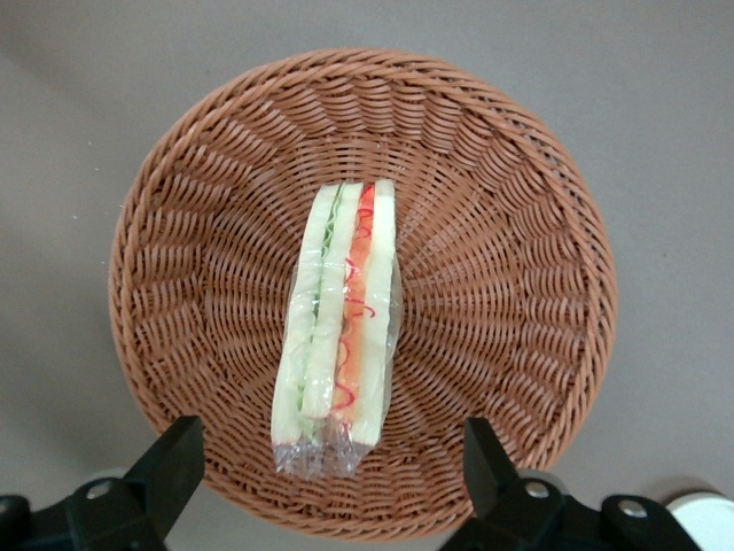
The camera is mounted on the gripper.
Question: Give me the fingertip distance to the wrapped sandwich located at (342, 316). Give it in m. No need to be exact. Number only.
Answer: 0.06

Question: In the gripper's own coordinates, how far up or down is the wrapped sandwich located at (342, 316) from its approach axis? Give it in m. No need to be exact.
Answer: 0.03 up

